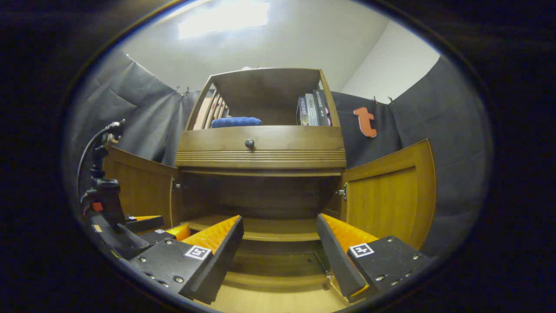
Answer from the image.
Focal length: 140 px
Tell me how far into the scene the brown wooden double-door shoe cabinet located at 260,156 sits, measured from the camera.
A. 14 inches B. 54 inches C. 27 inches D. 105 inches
A.
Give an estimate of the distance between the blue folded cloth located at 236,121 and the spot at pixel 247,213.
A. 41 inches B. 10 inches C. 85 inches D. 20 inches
D.
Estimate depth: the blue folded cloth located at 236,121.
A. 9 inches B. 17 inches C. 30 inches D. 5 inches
B.
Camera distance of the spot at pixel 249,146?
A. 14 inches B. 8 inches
A.
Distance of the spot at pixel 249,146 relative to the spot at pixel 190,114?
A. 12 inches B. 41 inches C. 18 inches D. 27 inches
A.
